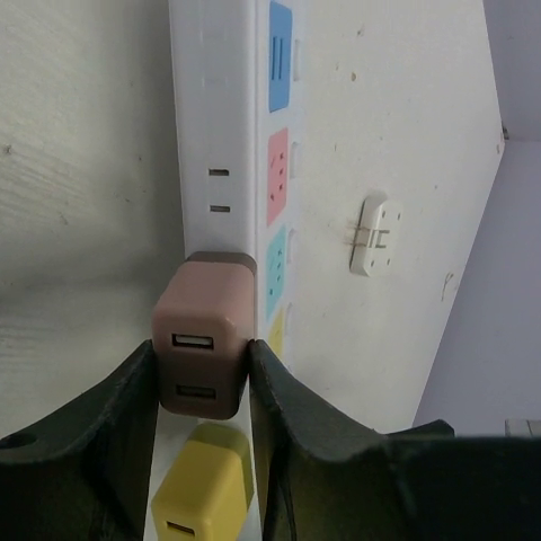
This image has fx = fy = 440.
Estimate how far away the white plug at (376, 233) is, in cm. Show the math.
True size ≈ 6.9 cm
Endpoints: (368, 276), (385, 193)
Size in the image = √((385 - 368)² + (276 - 193)²) = 85 px
Depth = focal length · true size / size in the image = 440 · 6.9 / 85 = 35.7 cm
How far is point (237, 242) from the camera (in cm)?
15.6
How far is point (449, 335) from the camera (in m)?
0.754
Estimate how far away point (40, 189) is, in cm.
14.9
